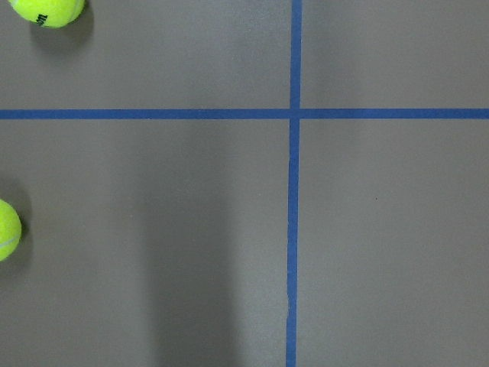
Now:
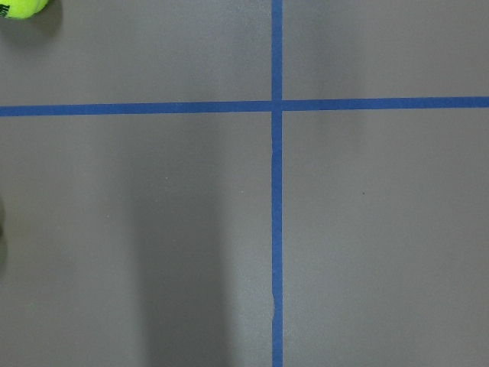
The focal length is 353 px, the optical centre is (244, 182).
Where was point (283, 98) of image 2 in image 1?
[301, 106]
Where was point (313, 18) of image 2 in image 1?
[330, 32]
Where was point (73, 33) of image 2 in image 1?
[103, 42]
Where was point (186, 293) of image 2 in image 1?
[203, 292]
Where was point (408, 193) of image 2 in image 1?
[419, 199]
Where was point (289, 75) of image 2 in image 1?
[307, 85]
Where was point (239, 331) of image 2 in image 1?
[254, 329]
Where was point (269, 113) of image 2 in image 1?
[287, 121]
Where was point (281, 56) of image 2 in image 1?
[299, 67]
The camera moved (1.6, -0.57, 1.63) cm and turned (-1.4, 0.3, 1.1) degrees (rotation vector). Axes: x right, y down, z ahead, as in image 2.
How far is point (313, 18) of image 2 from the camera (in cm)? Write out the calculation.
Same point in image 1: (330, 32)
Lens distortion: small
Without the rotation = (330, 32) rotated by (1.4, -0.3, -1.1) degrees = (326, 20)
Shift in x = 326 - 313 = 13 px
Pixels from centre = 326 - 244 = 82 px
Depth = (focal length × move right - pixels from centre × move ahead) / shift = (353 × 1.6 - 82 × 1.63) / 13 = (564.8 - 133.66) / 13 = 431.14 / 13 = 33.2 cm
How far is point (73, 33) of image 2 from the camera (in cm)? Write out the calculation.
Same point in image 1: (103, 42)
Lens distortion: small
Without the rotation = (103, 42) rotated by (1.4, -0.3, -1.1) degrees = (97, 34)
Shift in x = 97 - 73 = 24 px
Pixels from centre = 97 - 244 = -147 px
Depth = (focal length × move right - pixels from centre × move ahead) / shift = (353 × 1.6 - (-147) × 1.63) / 24 = (564.8 - (-239.61)) / 24 = 804.41 / 24 = 33.5 cm
